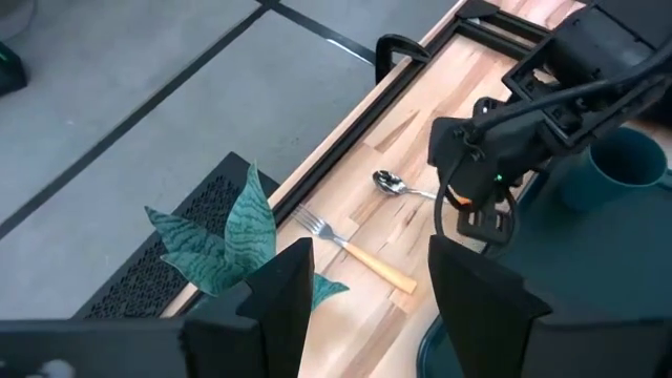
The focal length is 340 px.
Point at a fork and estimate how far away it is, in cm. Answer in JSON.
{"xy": [311, 222], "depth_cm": 51.3}
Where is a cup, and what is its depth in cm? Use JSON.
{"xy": [620, 167], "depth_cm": 44.9}
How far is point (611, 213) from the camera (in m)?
0.474
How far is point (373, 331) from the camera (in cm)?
44.3
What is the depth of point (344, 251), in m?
0.493
